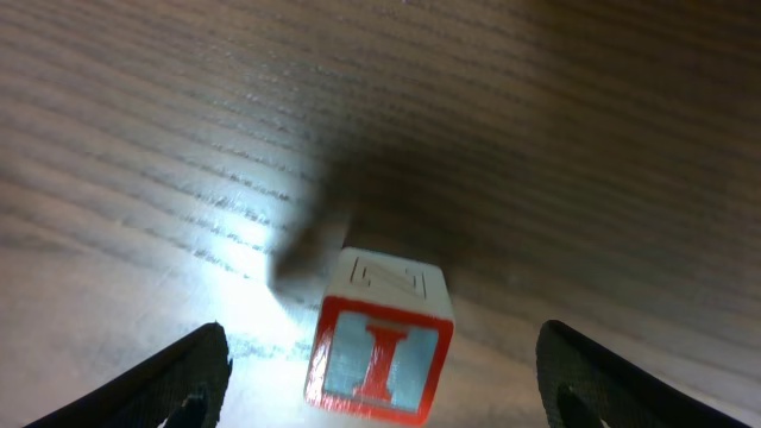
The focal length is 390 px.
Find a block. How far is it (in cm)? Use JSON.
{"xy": [387, 316], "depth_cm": 8.4}
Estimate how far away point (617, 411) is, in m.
0.06
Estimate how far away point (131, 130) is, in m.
0.11
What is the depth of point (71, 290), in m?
0.12
